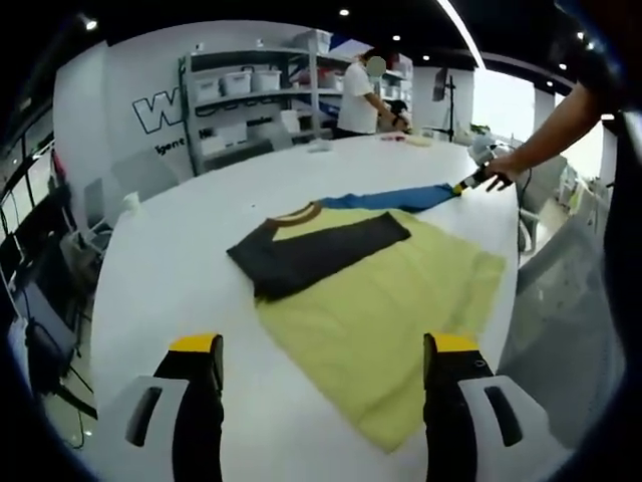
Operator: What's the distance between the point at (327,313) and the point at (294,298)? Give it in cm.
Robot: Straight-line distance, the point at (327,313) to the point at (294,298): 5.0 centimeters.
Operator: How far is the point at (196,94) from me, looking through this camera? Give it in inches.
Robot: The camera sees the point at (196,94) at a depth of 54.7 inches.
